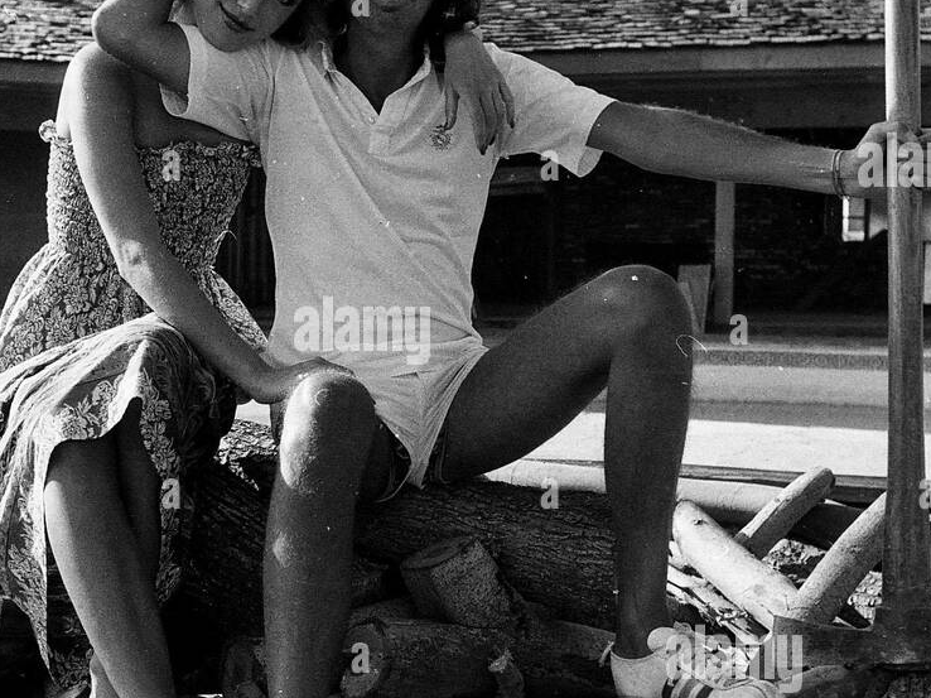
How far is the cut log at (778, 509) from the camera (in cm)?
428.9
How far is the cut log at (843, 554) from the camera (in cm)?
371.5
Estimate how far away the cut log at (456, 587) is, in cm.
356.6
